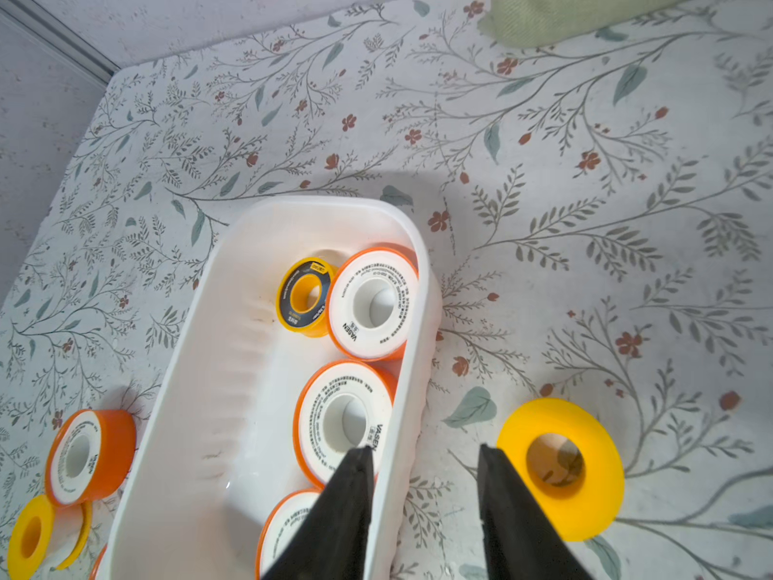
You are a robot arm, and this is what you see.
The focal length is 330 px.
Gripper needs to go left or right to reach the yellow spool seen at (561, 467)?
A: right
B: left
A
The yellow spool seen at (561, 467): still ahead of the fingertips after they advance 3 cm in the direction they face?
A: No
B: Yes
B
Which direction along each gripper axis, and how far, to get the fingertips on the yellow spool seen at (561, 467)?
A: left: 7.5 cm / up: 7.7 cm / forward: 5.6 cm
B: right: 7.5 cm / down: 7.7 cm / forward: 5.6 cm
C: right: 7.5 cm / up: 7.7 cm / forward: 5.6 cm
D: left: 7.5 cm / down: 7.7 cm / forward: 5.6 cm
B
